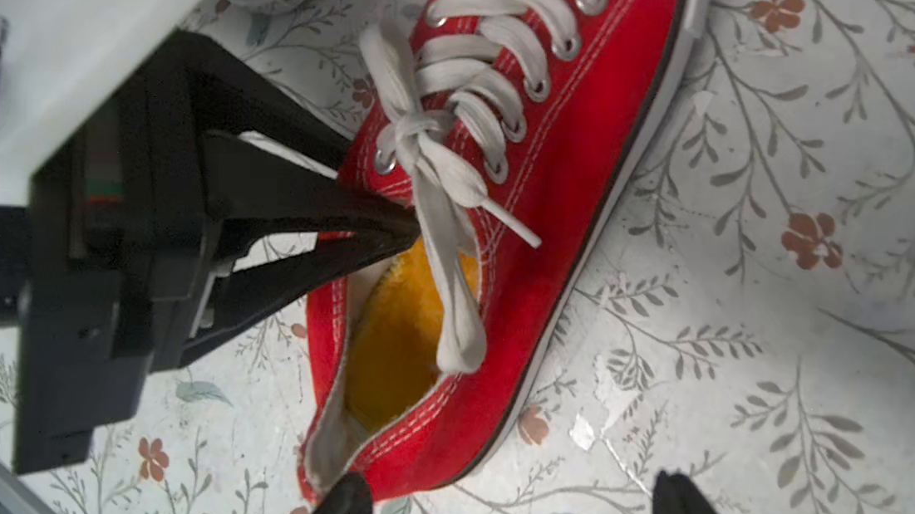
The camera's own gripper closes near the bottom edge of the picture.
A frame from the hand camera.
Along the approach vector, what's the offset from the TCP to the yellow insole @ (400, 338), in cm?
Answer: Approx. 8.6 cm
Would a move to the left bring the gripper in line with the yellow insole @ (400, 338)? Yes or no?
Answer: Yes
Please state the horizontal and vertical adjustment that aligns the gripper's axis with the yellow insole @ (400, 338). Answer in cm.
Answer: Left by 4.1 cm, down by 3.9 cm
